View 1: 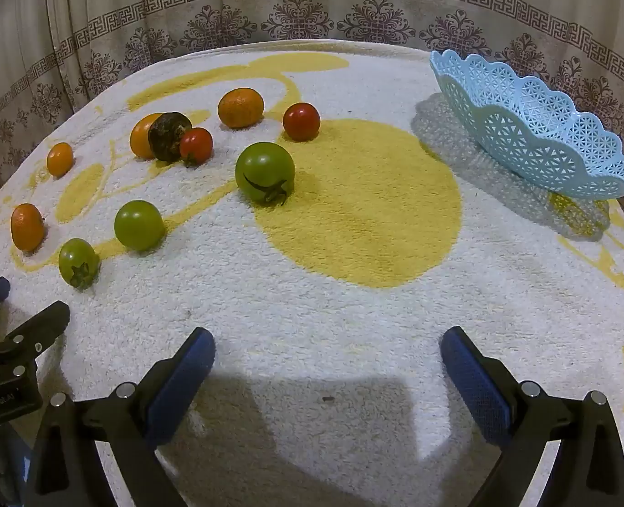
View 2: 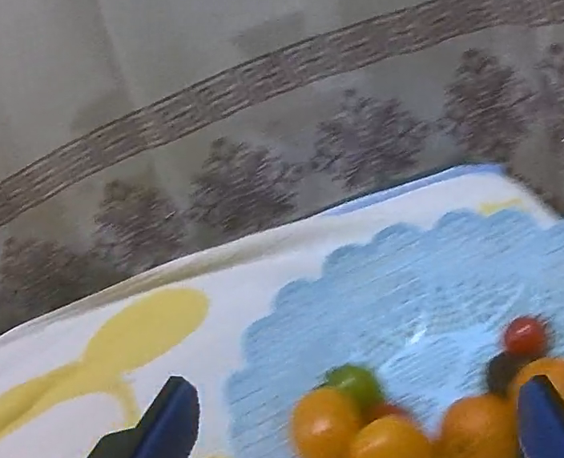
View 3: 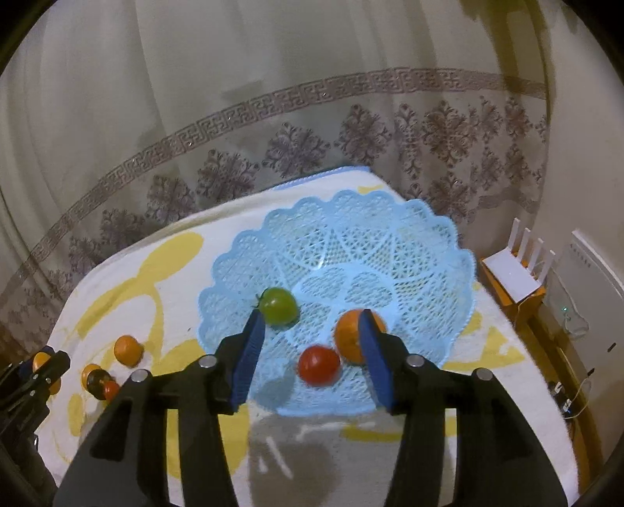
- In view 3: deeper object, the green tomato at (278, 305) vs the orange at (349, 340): The green tomato
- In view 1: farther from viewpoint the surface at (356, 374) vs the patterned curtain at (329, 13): The patterned curtain at (329, 13)
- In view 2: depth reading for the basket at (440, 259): 31 centimeters
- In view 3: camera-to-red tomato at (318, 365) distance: 14 centimeters
